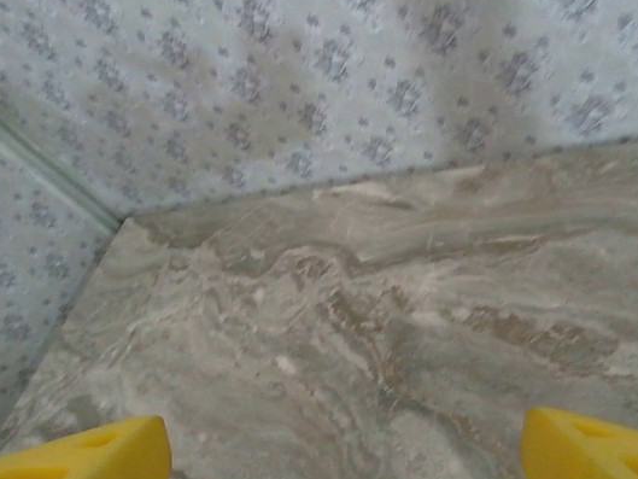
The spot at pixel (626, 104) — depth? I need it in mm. roughly 443 millimetres
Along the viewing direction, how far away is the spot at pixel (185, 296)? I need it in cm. roughly 64.3 centimetres
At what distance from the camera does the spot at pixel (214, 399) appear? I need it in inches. roughly 20.0 inches
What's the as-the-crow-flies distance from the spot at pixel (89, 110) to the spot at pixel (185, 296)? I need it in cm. roughly 29.4 centimetres
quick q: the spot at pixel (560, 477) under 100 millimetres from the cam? yes
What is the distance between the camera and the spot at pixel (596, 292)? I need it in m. roughly 0.386 metres
